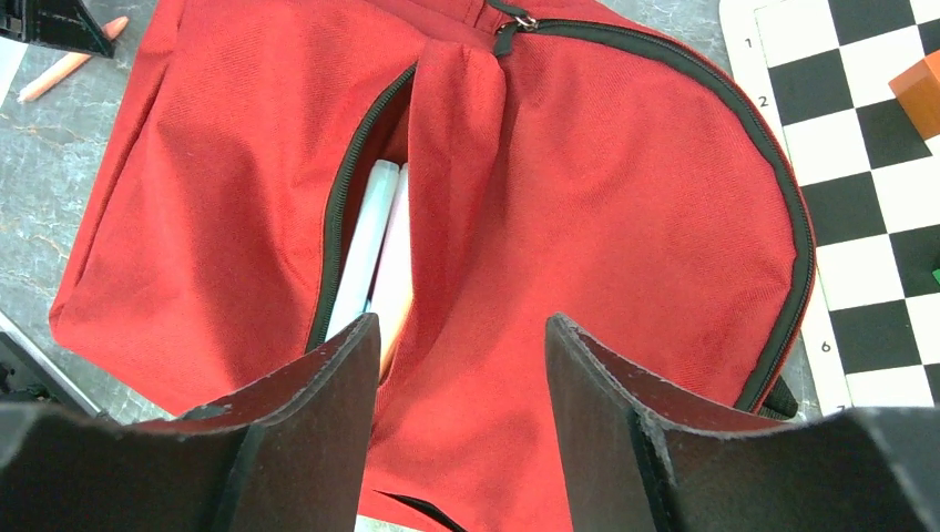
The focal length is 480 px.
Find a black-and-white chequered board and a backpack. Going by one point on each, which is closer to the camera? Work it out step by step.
Black-and-white chequered board: pixel (817, 50), depth: about 27.8 cm
Backpack: pixel (609, 211), depth: about 24.9 cm
Compare the depths: 24.9 < 27.8
Closer to the camera: backpack
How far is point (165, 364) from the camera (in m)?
0.243
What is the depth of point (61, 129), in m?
0.448
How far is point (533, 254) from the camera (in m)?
0.264
